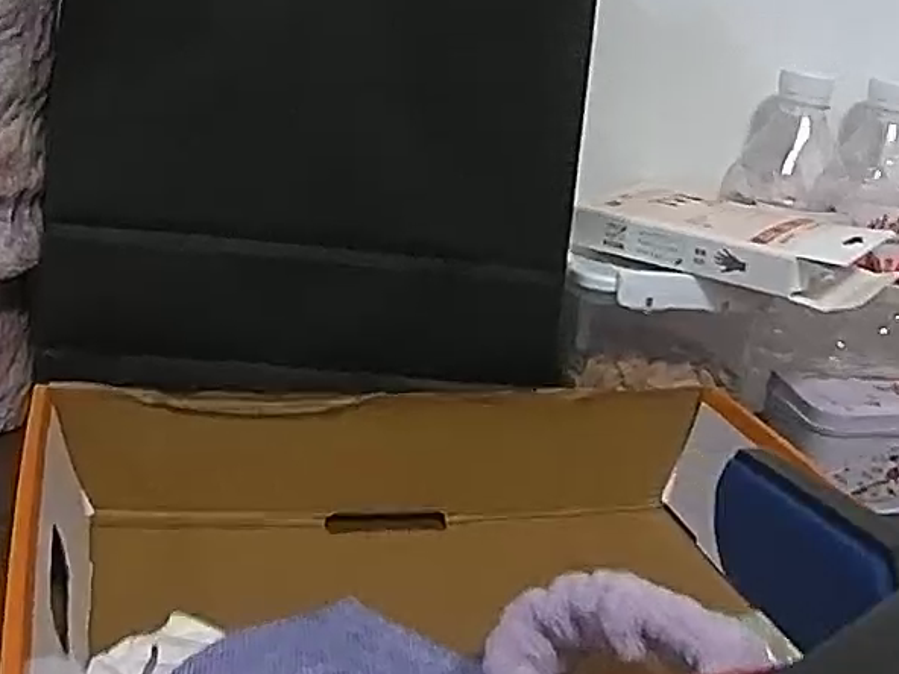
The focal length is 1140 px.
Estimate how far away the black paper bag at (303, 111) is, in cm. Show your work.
Actual size ≈ 24.9 cm
Edges: (51, 90), (579, 134)
Apparent size = √((579 - 51)² + (134 - 90)²) = 530 px
Depth = focal length × actual size / apparent size = 1140 × 24.9 / 530 = 53.6 cm
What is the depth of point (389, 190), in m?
0.534
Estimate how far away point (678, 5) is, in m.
0.634
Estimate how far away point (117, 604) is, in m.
0.437
